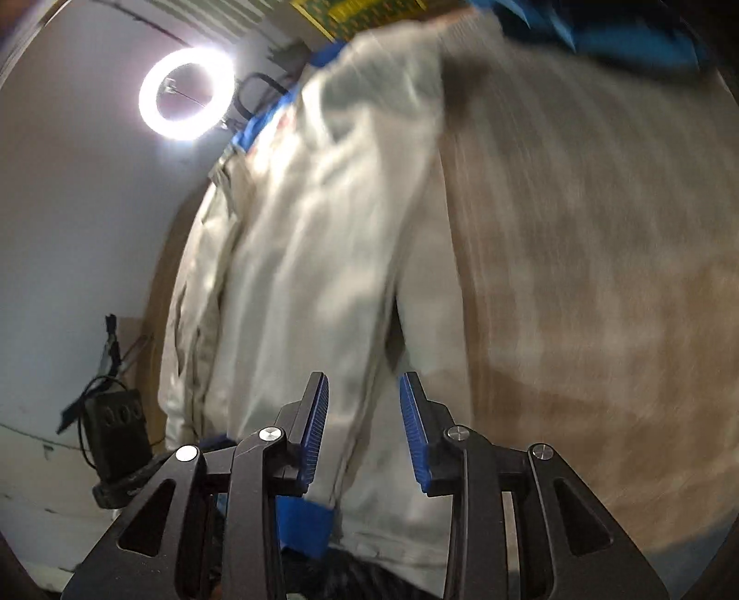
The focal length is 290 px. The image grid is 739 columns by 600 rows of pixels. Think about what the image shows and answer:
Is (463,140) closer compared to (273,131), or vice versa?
(463,140)

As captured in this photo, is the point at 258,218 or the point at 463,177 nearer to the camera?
the point at 463,177

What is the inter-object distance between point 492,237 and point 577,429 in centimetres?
10.4

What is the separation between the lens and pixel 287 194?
0.850 feet

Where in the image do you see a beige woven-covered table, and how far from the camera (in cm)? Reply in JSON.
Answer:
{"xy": [600, 277], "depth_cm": 9.8}

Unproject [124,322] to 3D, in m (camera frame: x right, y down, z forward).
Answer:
(-2.236, 0.144, 1.938)

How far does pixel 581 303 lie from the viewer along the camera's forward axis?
10.2 cm

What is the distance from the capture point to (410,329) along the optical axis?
0.445 ft

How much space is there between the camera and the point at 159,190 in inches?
80.36

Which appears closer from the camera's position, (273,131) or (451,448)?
(451,448)

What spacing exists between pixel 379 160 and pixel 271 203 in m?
0.149

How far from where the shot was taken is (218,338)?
0.302m

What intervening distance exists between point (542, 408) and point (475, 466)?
6.5 cm

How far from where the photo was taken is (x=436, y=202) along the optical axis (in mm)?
151

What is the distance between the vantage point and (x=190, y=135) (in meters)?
0.568

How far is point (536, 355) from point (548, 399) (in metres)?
0.021

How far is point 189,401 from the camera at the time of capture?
290 millimetres

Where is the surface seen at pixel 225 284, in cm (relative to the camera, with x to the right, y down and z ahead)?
(-17.0, -2.8, 31.6)
